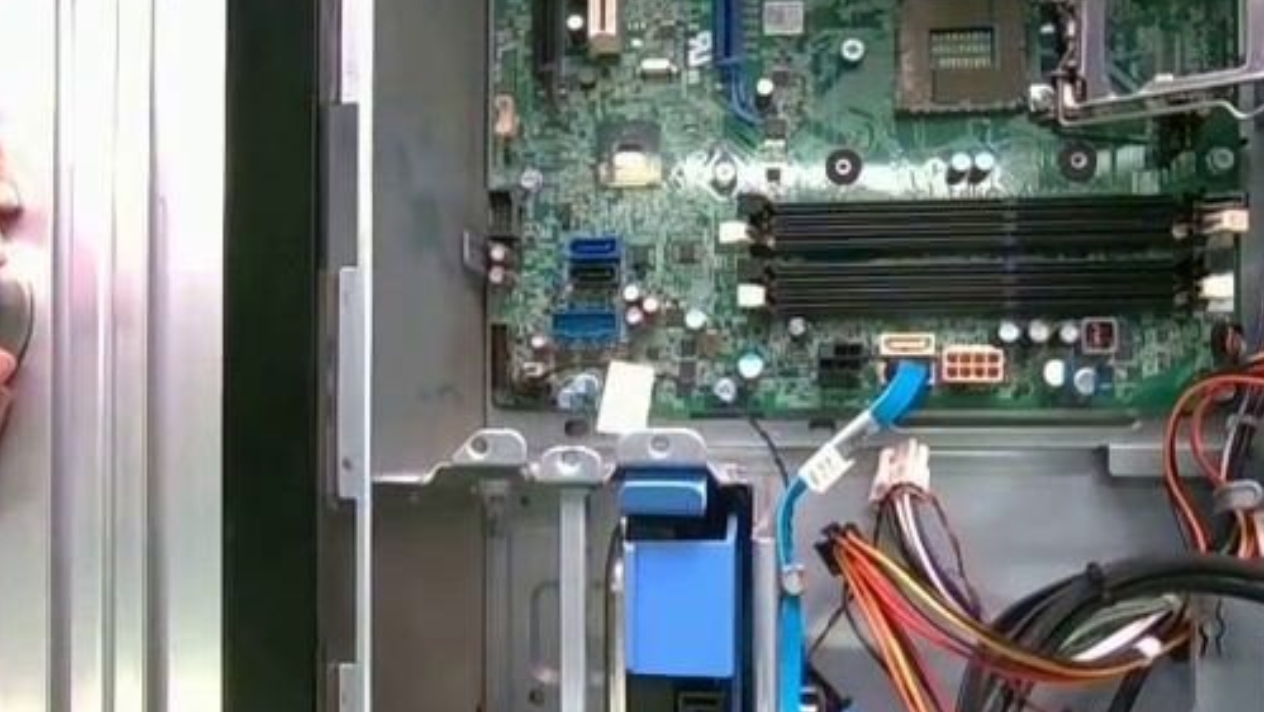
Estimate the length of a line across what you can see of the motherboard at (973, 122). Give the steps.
Physical size ≈ 24.6 cm
Opposite edges: (490, 122), (1237, 122)
Size in the image = 1237 - 490 = 747 px
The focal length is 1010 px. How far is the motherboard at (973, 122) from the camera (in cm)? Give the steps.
Distance from the camera = focal length · physical size / size in the image = 1010 · 24.6 / 747 = 33.3 cm
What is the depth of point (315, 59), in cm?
18.9
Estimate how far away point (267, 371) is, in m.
0.19
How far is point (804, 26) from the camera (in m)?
0.34
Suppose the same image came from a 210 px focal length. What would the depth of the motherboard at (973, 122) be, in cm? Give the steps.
Distance from the camera = focal length · physical size / size in the image = 210 · 24.6 / 747 = 6.9 cm
